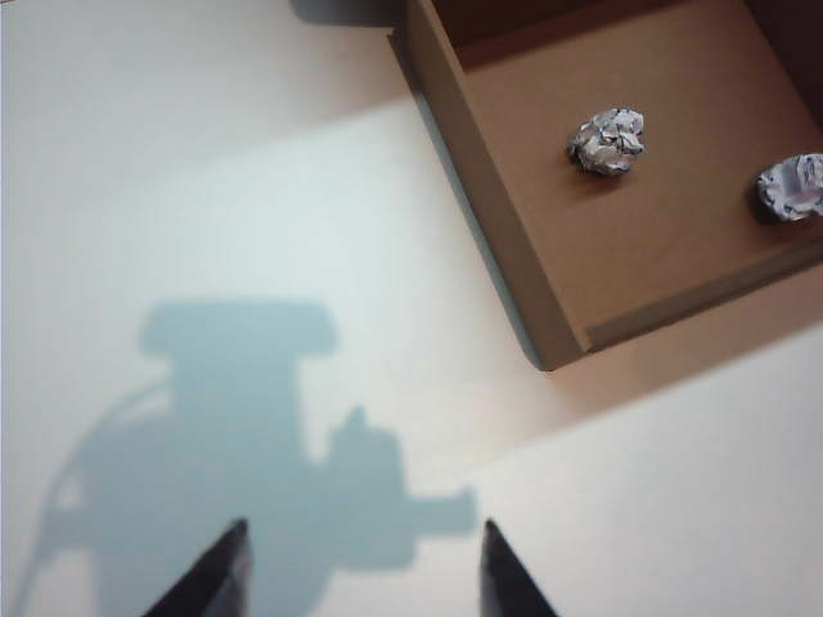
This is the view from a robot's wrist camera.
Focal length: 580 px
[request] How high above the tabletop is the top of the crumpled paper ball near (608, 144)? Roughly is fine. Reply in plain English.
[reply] Its top is 26 mm up.
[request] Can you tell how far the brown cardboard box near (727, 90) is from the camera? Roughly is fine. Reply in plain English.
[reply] 328 mm from the camera.
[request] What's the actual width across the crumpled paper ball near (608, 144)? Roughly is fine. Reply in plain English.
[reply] Just about 34 mm.
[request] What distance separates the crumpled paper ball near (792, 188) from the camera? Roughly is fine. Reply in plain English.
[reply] The crumpled paper ball near (792, 188) sits about 292 mm away.
